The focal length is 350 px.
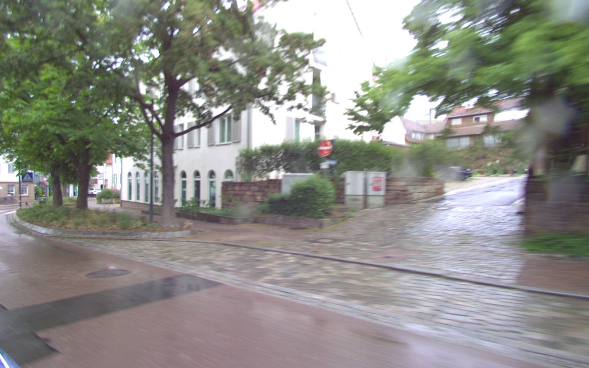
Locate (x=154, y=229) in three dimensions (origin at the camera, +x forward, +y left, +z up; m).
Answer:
(11.18, 4.58, -1.45)

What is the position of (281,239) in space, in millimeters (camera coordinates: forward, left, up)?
(9860, 364, -1546)

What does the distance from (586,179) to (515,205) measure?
16.6ft

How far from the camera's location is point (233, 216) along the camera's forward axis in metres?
14.1

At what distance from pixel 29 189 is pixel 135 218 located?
45.1 m

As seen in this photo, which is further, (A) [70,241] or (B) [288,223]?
(B) [288,223]

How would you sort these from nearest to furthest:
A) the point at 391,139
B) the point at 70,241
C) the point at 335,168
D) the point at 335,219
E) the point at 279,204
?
1. the point at 70,241
2. the point at 335,219
3. the point at 279,204
4. the point at 335,168
5. the point at 391,139

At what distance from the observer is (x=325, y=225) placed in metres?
12.4

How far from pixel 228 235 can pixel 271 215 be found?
3253mm

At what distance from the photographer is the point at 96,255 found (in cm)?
1308

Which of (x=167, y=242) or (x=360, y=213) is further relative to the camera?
(x=360, y=213)

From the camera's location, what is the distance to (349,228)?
11898 millimetres

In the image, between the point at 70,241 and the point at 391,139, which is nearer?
the point at 70,241

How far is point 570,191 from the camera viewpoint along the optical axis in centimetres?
793

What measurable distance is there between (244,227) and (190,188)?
1049cm

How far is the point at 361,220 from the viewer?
12709 millimetres

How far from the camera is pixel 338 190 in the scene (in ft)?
48.1

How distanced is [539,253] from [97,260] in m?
14.4

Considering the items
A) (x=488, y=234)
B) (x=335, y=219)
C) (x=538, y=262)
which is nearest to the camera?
(x=538, y=262)

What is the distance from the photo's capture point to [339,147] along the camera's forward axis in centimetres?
1545

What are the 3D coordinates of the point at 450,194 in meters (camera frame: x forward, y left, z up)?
(17.72, -7.79, -0.54)

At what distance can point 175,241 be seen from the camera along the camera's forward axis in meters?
10.2

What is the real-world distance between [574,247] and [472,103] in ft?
16.7
